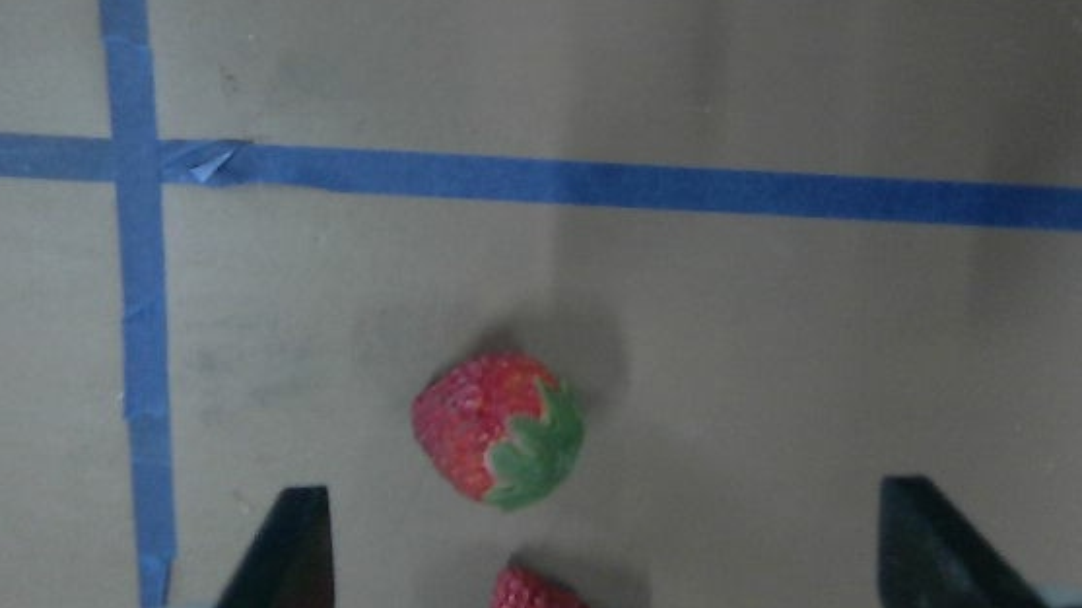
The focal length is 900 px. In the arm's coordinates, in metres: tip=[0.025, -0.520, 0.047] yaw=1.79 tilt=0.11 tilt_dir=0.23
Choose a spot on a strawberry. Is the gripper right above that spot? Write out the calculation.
Strawberry: at (500, 428)
Spot straight below the gripper: (589, 414)
Error right in the image ≈ -0.019 m
Error up in the image ≈ 0.003 m
Image right, in the arm's axes = (cos(yaw), sin(yaw)) = (cos(1.79), sin(1.79)) = (-0.217, 0.976)
Image up, in the arm's axes = (-sin(yaw), cos(yaw)) = (-0.976, -0.217)
Move = error right × image right + error up × image up = -0.019 × (-0.217, 0.976) + 0.003 × (-0.976, -0.217) = (0.001, -0.019) m
Target = tip + move = (0.025, -0.520) + (0.001, -0.019) = (0.026, -0.539) m
Distance to move = √(0.001² + (-0.019)²) = 0.019 m
Lined up (within 0.02 m)? 0.019 < 0.02, so yes
